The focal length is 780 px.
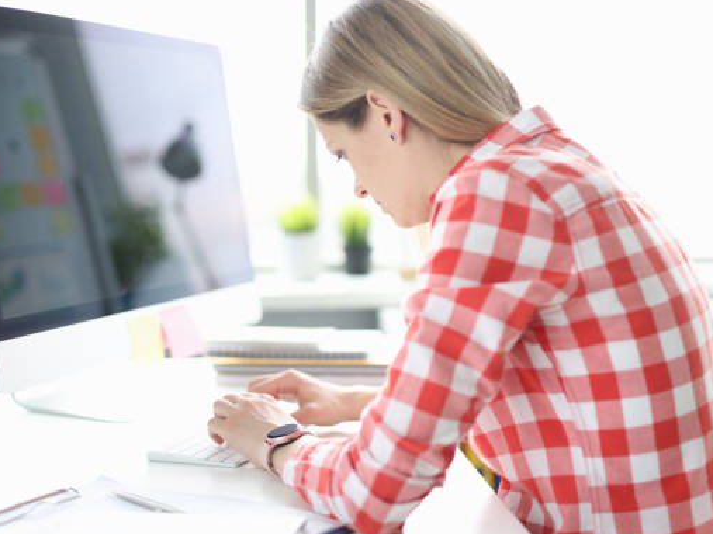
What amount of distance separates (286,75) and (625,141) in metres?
1.05

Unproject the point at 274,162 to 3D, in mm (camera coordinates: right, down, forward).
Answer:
(-245, -315, 2369)

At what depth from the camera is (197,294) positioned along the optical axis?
1.29m

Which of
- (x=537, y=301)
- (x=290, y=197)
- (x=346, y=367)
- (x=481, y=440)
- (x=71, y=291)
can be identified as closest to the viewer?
(x=537, y=301)

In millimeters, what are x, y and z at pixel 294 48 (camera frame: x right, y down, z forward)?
(-182, -644, 2321)

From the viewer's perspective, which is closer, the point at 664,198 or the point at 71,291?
the point at 71,291

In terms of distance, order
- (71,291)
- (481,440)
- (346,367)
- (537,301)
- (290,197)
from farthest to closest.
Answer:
(290,197) → (346,367) → (71,291) → (481,440) → (537,301)

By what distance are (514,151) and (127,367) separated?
33.9 inches

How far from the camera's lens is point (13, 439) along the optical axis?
3.38 ft

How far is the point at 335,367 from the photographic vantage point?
4.18 ft

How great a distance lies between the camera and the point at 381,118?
0.88m

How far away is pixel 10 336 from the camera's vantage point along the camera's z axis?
95cm

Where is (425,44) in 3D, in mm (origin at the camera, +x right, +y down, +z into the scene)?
(72, -234, 824)

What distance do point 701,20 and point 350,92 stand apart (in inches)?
75.4

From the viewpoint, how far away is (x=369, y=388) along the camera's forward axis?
111 centimetres

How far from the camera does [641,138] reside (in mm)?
2397

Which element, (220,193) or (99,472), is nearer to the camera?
(99,472)

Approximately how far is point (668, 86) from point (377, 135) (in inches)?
70.6

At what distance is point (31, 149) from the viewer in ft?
3.28

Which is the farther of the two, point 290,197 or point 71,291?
point 290,197

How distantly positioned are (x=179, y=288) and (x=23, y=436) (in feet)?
1.06

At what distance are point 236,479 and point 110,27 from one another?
2.20ft

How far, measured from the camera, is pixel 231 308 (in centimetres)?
137
